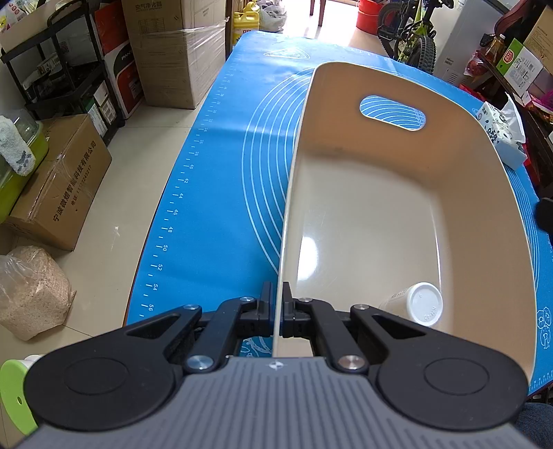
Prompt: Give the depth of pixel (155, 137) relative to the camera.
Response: approx. 87.8cm

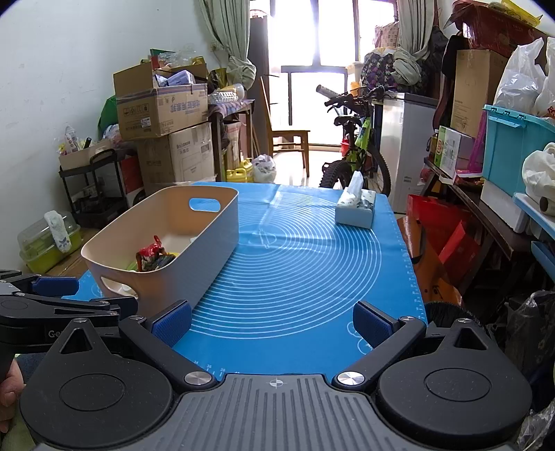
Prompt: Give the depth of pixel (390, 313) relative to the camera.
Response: approx. 37.7cm

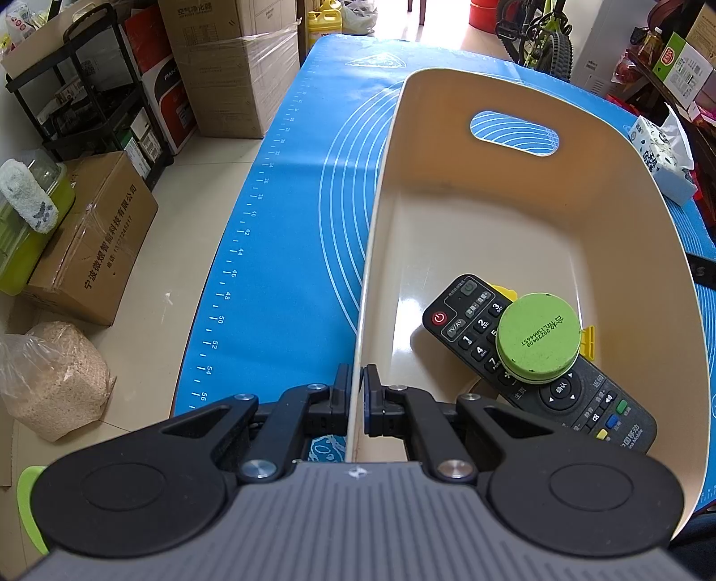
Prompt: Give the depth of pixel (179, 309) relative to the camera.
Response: approx. 71.1cm

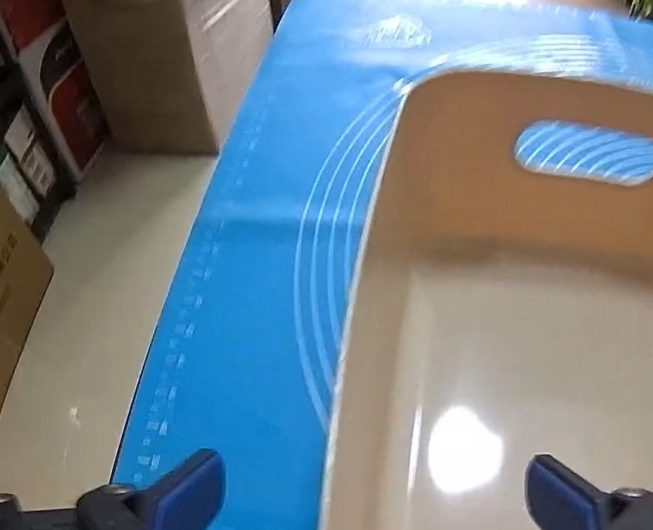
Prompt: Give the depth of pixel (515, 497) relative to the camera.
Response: approx. 23.5cm

